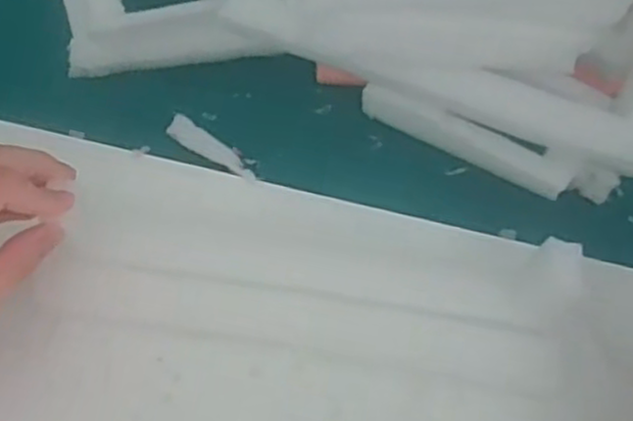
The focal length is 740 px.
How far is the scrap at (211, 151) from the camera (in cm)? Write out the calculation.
Opposite edges: (171, 120), (256, 181)
True span ≈ 6.5 cm
Span in the image = √((256 - 171)² + (181 - 120)²) = 105 px
Depth = focal length · true span / span in the image = 740 · 6.5 / 105 = 45.8 cm
